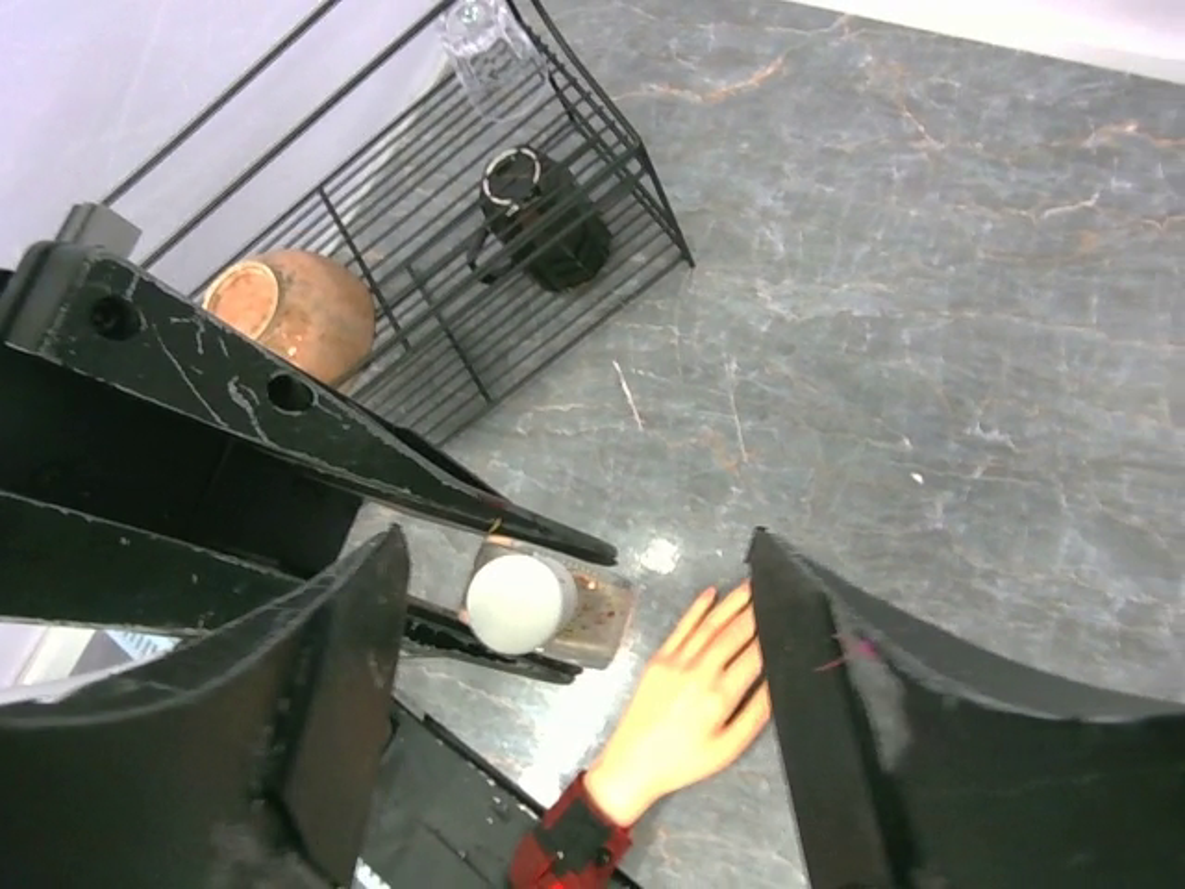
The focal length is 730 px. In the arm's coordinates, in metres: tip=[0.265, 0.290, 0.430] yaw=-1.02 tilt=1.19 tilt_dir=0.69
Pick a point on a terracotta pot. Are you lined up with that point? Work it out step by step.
Terracotta pot: at (289, 300)
Where the gripper would land if lowered vertically: (579, 547)
Gap right in the image ~ -0.283 m
Gap up in the image ~ 0.216 m
Image right, in the arm's axes = (cos(yaw), sin(yaw)) = (cos(-1.02), sin(-1.02)) = (0.523, -0.852)
Image up, in the arm's axes = (-sin(yaw), cos(yaw)) = (0.852, 0.523)
Move = gap right * image right + gap up * image up = -0.283 * (0.523, -0.852) + 0.216 * (0.852, 0.523) = (0.036, 0.354) m
Goal = tip + move = (0.265, 0.290) + (0.036, 0.354) = (0.301, 0.644) m
Length of the move = sqrt(0.036**2 + 0.354**2) = 0.356 m
Lined up (within 0.02 m)? 0.356 >= 0.02, so no
